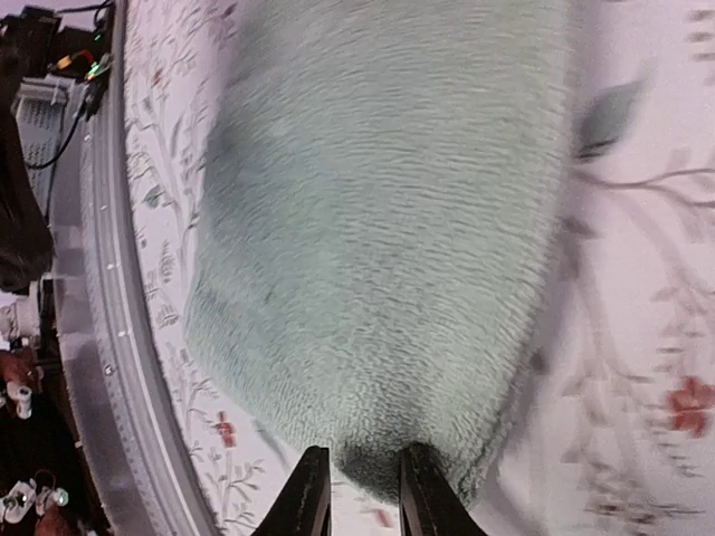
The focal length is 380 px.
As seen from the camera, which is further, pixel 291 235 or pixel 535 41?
pixel 291 235

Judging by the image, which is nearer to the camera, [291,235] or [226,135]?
[291,235]

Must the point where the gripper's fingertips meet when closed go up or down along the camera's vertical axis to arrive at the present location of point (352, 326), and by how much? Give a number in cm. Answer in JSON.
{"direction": "up", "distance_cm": 3.5}

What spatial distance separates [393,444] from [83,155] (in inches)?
19.72

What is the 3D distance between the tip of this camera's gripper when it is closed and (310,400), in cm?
3.2

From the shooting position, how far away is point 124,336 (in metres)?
0.266

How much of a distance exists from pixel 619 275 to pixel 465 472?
63 mm

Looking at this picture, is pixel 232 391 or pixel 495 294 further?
pixel 232 391

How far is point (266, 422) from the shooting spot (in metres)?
0.137

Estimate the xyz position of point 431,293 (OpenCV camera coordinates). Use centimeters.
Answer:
(1.8, 0.7, 9.3)

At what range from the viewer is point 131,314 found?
258 mm

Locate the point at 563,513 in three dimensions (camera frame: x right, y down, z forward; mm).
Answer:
(53, 64, 74)

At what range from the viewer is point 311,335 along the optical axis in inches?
4.66

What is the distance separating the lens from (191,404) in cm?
19.0

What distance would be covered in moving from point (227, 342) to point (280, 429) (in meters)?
0.044

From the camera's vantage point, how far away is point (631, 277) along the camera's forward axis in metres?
0.068

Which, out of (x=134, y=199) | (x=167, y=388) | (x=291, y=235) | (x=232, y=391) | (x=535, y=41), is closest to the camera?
(x=535, y=41)

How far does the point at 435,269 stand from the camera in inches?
3.63

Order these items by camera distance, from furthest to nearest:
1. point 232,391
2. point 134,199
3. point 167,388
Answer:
point 134,199 > point 167,388 > point 232,391

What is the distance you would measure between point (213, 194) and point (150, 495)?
287mm

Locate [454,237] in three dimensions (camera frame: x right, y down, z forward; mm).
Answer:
(23, -7, 89)

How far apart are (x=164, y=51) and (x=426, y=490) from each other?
0.296 meters

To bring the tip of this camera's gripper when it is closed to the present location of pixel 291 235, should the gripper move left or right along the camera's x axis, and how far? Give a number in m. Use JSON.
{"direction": "left", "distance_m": 0.024}

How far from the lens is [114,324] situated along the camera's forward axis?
0.929 ft

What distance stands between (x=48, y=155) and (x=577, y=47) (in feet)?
2.886

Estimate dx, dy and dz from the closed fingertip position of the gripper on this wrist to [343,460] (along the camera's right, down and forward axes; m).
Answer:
(-0.006, 0.010, 0.017)

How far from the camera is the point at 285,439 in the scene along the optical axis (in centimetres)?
13.0
